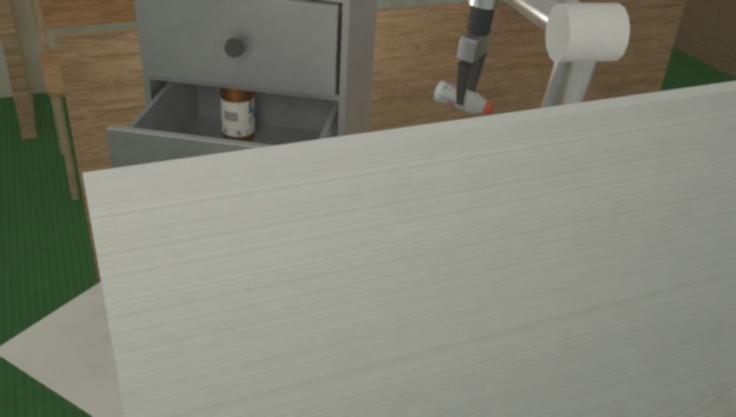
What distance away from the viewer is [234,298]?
0.712 m

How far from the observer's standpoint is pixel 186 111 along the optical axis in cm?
127.5

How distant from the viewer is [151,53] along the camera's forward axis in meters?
1.106

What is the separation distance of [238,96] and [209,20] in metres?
0.174

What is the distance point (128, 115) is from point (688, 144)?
1.248 m

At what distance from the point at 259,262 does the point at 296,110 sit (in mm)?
644

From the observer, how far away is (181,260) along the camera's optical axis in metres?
0.666

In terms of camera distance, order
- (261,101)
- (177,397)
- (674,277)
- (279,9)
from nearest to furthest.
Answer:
(177,397), (674,277), (279,9), (261,101)

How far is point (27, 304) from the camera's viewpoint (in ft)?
7.971

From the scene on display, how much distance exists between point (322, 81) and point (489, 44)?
0.615 m

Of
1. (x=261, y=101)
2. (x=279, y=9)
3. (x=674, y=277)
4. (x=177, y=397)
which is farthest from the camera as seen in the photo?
(x=261, y=101)

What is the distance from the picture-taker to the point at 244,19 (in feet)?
3.466

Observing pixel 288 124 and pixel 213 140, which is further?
pixel 288 124

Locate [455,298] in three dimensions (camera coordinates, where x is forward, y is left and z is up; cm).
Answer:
(83.2, -9.6, -9.8)

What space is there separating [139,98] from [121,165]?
703 mm

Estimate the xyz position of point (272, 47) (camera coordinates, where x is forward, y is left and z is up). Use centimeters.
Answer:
(107.2, 13.5, 22.7)

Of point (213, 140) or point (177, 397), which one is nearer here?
point (177, 397)

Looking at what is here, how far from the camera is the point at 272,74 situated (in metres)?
1.094

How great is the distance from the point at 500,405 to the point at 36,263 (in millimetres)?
2091

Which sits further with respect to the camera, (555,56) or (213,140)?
(555,56)

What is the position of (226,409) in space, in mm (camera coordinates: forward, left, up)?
(787, 146, -208)

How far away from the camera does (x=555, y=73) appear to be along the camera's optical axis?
44.07 inches

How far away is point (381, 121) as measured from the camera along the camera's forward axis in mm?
1976
